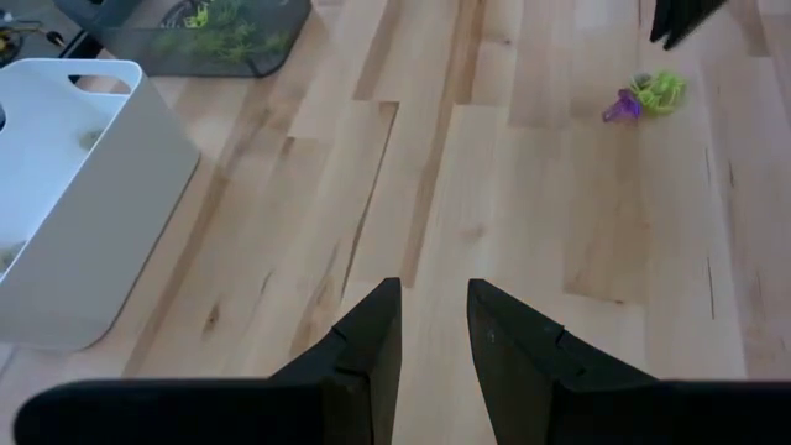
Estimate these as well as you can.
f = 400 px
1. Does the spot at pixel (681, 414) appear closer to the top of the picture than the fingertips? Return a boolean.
False.
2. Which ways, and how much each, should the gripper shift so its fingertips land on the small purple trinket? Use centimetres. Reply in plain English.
My fingers reach the small purple trinket once I move 15.2cm to the right, 3.9cm up and 20.0cm forward.
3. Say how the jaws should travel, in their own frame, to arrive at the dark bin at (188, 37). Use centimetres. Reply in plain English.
The fingertips will meet the dark bin at (188, 37) after a gripper-frame move of 19.7cm to the left, 9.2cm up and 28.8cm forward.
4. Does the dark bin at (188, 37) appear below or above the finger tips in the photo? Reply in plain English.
The dark bin at (188, 37) appears above the finger tips in the photo.
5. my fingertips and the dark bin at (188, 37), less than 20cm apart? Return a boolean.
false
